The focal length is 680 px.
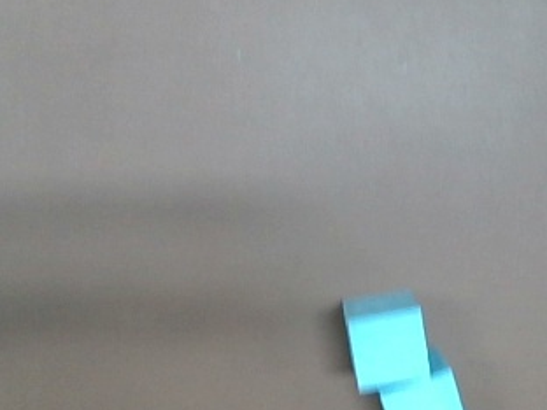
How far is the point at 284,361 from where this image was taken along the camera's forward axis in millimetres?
593

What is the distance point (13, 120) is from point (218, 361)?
26.8 cm

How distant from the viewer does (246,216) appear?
57.7 cm

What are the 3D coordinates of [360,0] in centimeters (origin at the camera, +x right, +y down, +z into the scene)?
(7.1, -16.6, 55.4)

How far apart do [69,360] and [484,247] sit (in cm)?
37.4

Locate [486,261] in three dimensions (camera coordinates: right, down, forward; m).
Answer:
(0.184, 0.049, 0.578)

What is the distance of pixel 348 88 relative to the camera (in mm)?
562

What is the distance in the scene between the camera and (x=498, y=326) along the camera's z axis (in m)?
0.585

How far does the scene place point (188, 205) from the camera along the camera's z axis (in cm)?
57.7

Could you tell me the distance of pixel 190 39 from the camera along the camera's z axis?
56.0 centimetres

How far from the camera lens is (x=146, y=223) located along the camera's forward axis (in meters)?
0.580

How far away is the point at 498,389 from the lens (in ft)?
1.942

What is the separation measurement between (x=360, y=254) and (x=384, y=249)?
0.071ft

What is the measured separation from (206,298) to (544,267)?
0.294m

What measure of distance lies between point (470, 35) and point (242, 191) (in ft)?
0.748

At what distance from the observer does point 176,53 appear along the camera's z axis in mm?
562

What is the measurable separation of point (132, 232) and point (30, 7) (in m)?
0.199

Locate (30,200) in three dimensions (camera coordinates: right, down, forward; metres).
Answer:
(-0.204, -0.003, 0.579)
